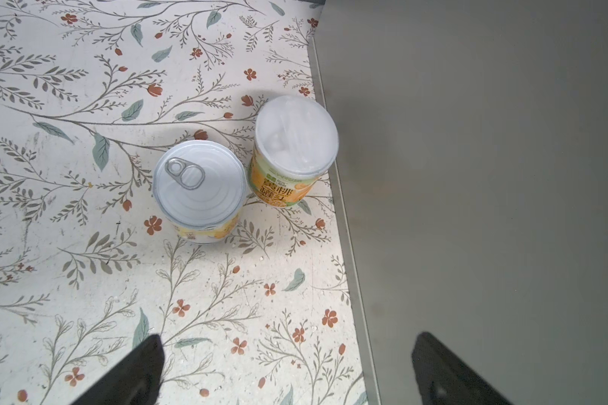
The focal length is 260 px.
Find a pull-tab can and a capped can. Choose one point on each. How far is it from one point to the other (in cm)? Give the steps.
Pull-tab can: pixel (198, 188), depth ≈ 21.1 cm
Capped can: pixel (294, 145), depth ≈ 21.7 cm
Difference across the image ≈ 8.7 cm
Depth difference = 21.7 - 21.1 = 0.6 cm
Total distance = √(difference across the image² + depth difference²) = √(8.7² + 0.6²) = 8.7 cm
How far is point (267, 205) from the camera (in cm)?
28.5
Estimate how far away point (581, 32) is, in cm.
10.1
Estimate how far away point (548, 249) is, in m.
0.117
